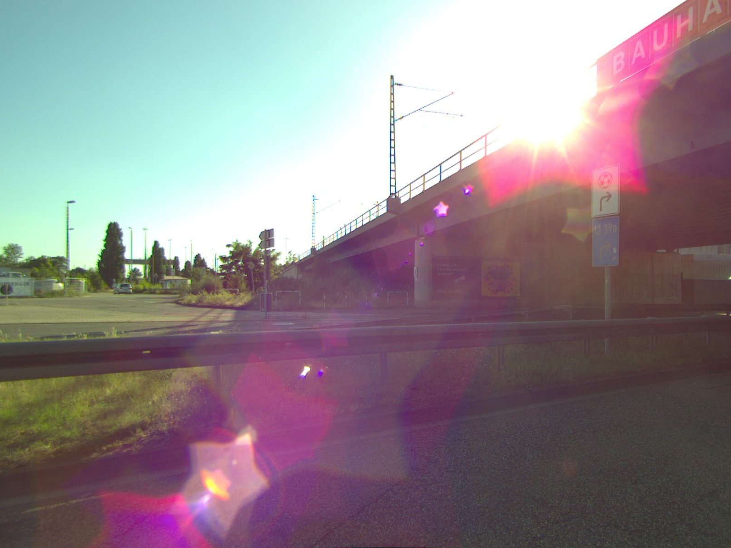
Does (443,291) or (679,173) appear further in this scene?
(443,291)

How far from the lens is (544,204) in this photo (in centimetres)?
2084

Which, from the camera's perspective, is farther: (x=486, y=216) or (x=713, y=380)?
(x=486, y=216)

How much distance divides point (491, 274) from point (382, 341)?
93.6ft

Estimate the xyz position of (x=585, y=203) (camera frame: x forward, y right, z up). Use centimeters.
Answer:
(857, 431, 131)

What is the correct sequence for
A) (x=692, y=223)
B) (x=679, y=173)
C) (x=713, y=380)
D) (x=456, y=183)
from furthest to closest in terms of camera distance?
(x=692, y=223) > (x=456, y=183) > (x=679, y=173) > (x=713, y=380)

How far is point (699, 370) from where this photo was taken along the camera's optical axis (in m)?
7.41

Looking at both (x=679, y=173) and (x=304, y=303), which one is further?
(x=304, y=303)

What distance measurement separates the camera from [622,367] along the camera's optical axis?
267 inches

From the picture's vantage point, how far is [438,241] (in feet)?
101

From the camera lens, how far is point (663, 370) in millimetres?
6984

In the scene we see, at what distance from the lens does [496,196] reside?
71.7 feet

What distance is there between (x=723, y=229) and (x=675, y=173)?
2097 cm

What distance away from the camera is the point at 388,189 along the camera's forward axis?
3026 cm

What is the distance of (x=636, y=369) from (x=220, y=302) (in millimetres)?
25324

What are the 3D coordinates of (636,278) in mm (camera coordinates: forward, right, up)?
(38407, 23886, -399)

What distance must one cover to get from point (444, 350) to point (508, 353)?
4.23ft

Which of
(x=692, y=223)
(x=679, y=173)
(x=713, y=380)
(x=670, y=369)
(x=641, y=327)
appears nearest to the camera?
(x=713, y=380)

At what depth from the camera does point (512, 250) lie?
33218mm

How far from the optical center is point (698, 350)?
808 centimetres

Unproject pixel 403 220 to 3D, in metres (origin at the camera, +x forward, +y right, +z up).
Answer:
(35.70, 3.05, 4.08)

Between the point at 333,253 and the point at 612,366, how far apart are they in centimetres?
6113

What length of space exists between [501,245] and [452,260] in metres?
4.49
